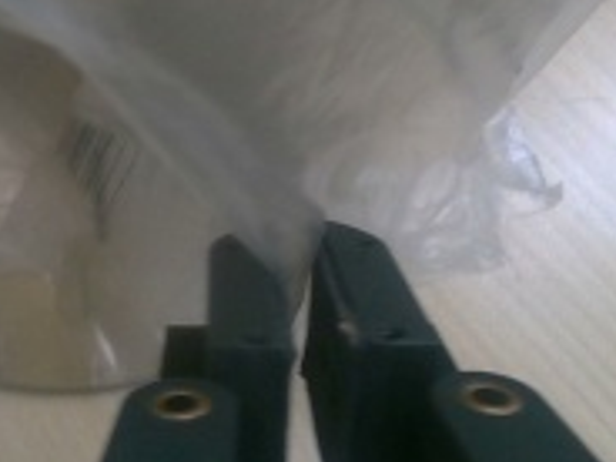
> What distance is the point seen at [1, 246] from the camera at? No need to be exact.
0.18 metres.
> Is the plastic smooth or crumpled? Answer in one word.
Crumpled
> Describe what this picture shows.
A dark two-fingered gripper is at a crumpled, see-through plastic bag above a pale wood-look surface, with a rounded, clear-looking object at the left.
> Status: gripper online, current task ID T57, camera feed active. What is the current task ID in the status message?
The current task ID is T57.
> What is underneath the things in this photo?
A pale surface that looks like wood is under them.
